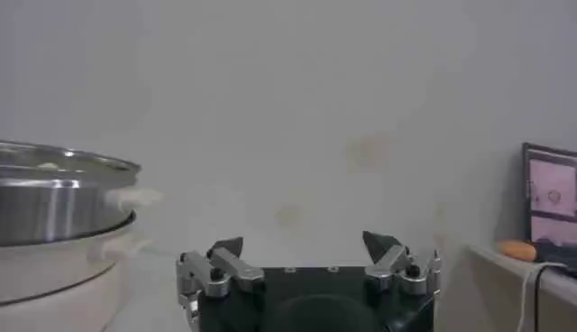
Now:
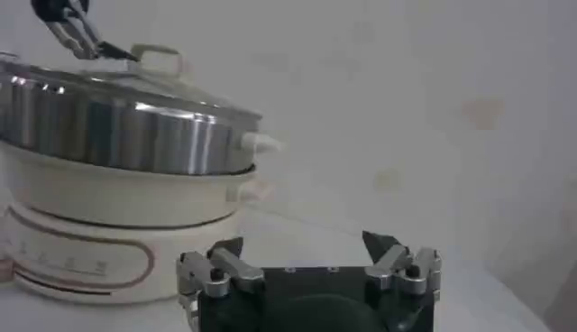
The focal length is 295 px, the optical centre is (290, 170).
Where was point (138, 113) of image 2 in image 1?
out of view
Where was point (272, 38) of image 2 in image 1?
[177, 82]
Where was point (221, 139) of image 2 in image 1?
[88, 200]
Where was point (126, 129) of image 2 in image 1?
out of view
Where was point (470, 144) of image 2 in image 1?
[363, 177]
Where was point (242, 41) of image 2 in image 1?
[147, 84]
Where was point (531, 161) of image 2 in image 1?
[413, 190]
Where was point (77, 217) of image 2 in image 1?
out of view
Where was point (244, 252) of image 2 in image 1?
[141, 303]
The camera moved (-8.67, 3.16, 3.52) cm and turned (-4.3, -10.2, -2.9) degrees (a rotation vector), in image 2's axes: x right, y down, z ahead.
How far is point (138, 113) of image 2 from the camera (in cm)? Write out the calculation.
In image 1: out of view, so can't triangulate
Depth by eye ≈ 26.0 cm
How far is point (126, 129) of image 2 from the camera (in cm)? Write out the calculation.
In image 1: out of view, so can't triangulate
Depth by eye ≈ 25.9 cm
